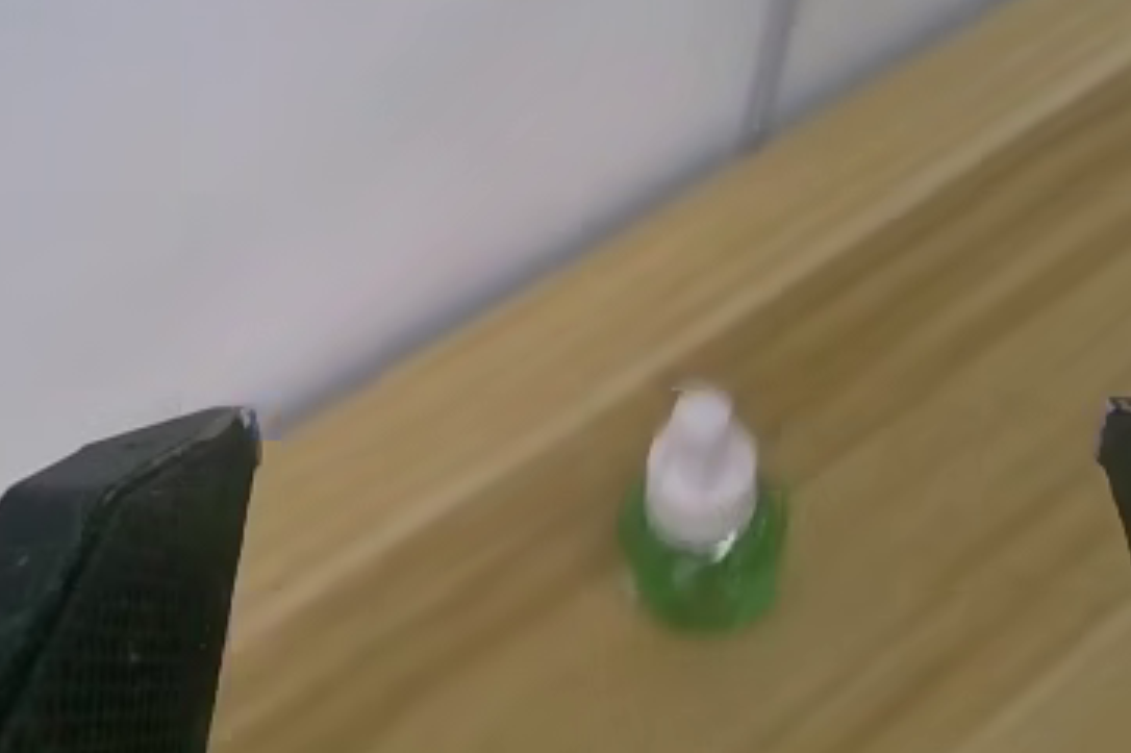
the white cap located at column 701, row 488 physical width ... 0.025 meters
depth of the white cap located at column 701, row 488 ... 0.286 meters
